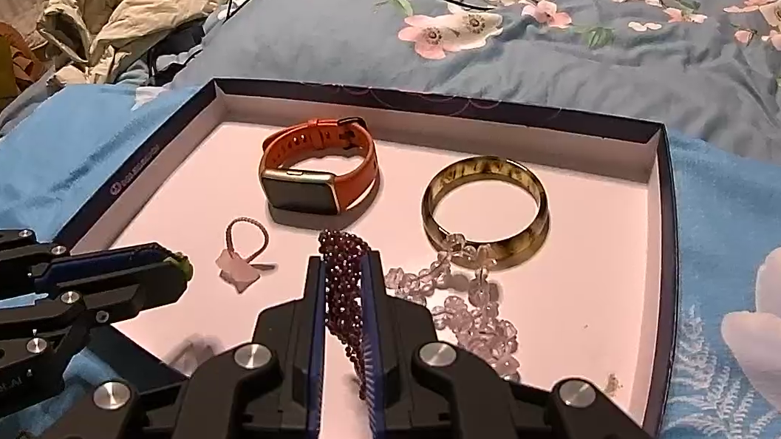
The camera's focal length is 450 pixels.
From this photo, how wide is the orange-strapped watch (mm)? Answer: 63 mm.
Estimate the camera's range to the orange-strapped watch. [mm] Answer: 230 mm.
